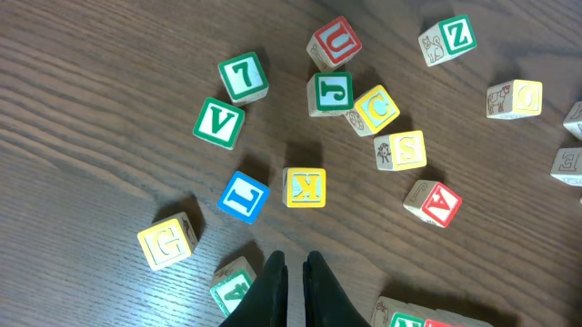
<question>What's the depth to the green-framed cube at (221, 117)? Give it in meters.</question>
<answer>0.216 meters.</answer>
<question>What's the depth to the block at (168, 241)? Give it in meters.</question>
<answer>0.211 meters.</answer>
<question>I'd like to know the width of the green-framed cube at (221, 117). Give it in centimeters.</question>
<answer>3.1 centimeters.</answer>
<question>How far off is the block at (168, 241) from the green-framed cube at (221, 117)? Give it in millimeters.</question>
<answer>97 millimeters.</answer>
